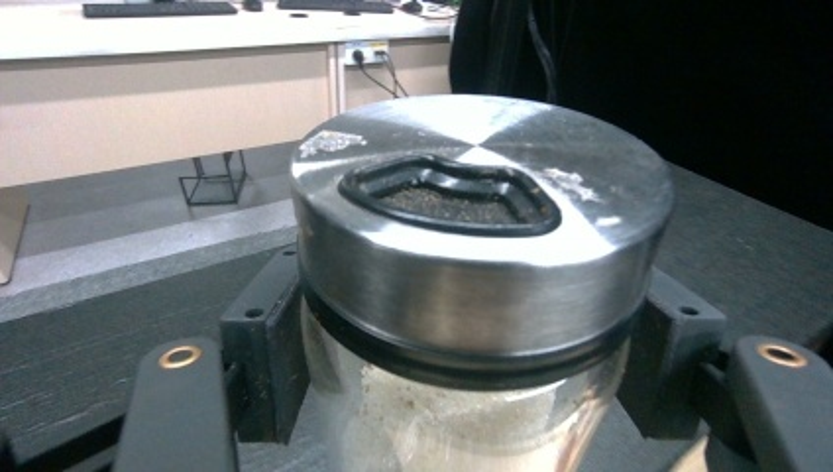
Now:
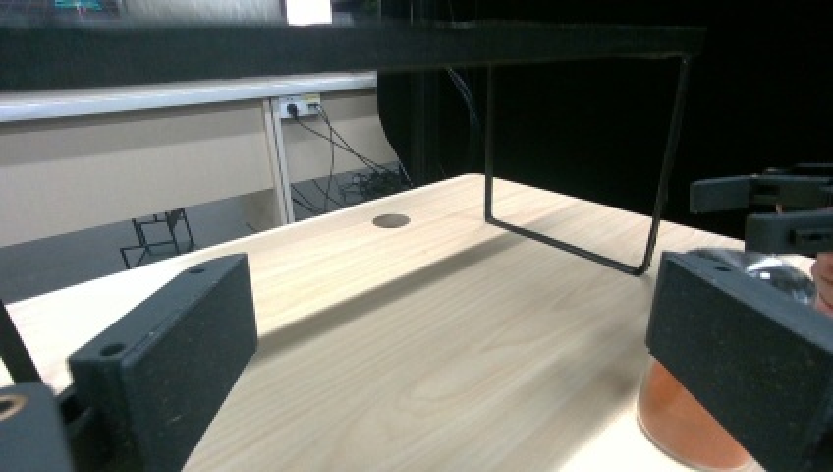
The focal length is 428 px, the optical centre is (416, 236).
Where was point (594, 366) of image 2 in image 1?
out of view
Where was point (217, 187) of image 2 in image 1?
[275, 131]
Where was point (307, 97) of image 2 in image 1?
[375, 43]
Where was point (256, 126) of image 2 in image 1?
[319, 71]
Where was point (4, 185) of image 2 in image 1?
[79, 119]
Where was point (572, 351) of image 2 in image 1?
out of view
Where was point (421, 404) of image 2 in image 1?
out of view
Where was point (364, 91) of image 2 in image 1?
[435, 39]
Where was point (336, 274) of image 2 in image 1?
hidden
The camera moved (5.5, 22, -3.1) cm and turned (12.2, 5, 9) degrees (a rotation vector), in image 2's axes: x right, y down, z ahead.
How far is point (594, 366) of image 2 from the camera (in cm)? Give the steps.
Same point in image 1: out of view, so can't triangulate
Estimated depth ≈ 29.6 cm
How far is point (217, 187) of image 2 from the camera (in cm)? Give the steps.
Same point in image 1: (275, 131)
Lens distortion: small
Corrected for the turn = (275, 131) rotated by (-12.2, -5, -9) degrees = (228, 248)
Parallax in y = 248 − 187 = 61 px
Pixels from centre = 248 − 236 = 12 px
Depth = (focal length × move down − pixels from centre × move ahead) ÷ parallax = (428 × 22 − 12 × (-3.1)) ÷ 61 = (9416 − (-37.2)) ÷ 61 = 9453.2 ÷ 61 = 155.0 cm
